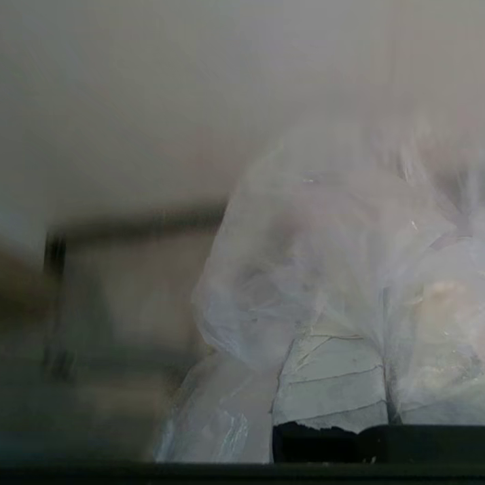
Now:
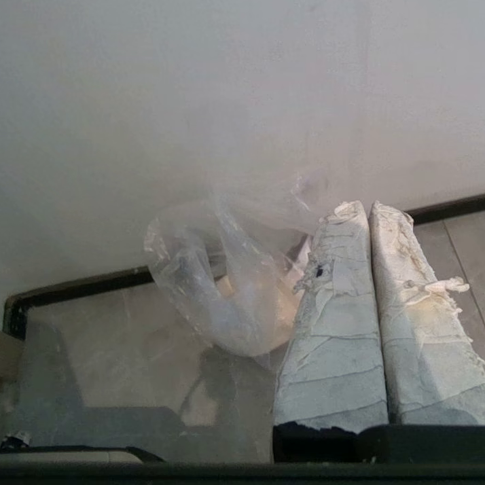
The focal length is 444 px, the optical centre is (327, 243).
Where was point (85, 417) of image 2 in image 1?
[119, 350]
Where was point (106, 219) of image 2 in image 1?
[142, 175]
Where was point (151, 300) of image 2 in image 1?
[178, 249]
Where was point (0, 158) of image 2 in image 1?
[50, 119]
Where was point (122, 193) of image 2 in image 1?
[158, 154]
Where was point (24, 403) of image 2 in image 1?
[65, 334]
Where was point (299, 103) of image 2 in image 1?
[331, 80]
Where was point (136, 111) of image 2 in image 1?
[177, 82]
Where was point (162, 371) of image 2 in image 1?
[188, 315]
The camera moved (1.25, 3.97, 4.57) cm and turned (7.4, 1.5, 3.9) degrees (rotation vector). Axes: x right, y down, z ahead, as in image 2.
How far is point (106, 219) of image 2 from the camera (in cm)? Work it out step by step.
Same point in image 1: (142, 175)
Lens distortion: small
Without the rotation = (142, 175) rotated by (-7.4, -1.5, -3.9) degrees = (128, 245)
Disparity in y = 245 - 219 = 26 px
Pixels from centre = 245 - 243 = 2 px
Depth = (focal length * move down - pixels from centre * move ahead) / disparity = (444 * 3.97 - 2 * 4.57) / 26 = (1762.68 - 9.14) / 26 = 1753.54 / 26 = 67.4 cm
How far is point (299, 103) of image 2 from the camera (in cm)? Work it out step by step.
Same point in image 1: (331, 80)
Lens distortion: small
Without the rotation = (331, 80) rotated by (-7.4, -1.5, -3.9) degrees = (311, 143)
Disparity in y = 143 - 103 = 40 px
Pixels from centre = 143 - 243 = -100 px
Depth = (focal length * move down - pixels from centre * move ahead) / disparity = (444 * 3.97 - (-100) * 4.57) / 40 = (1762.68 - (-457)) / 40 = 2219.68 / 40 = 55.5 cm
